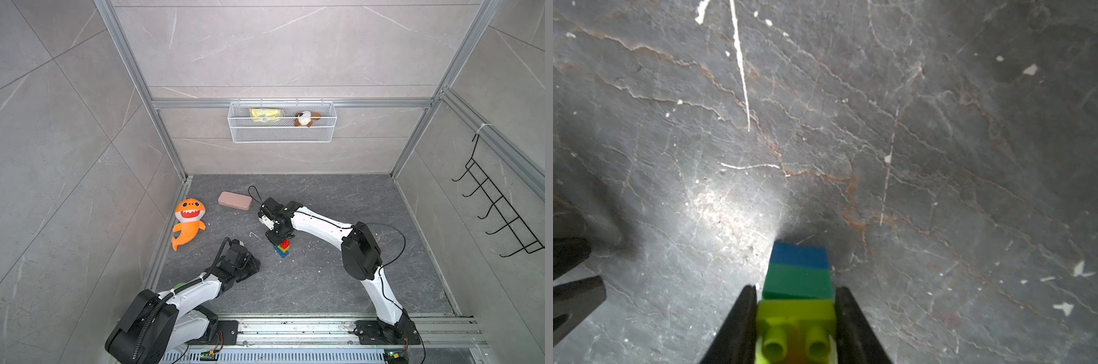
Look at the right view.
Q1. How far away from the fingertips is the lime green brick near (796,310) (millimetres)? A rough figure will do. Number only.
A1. 12

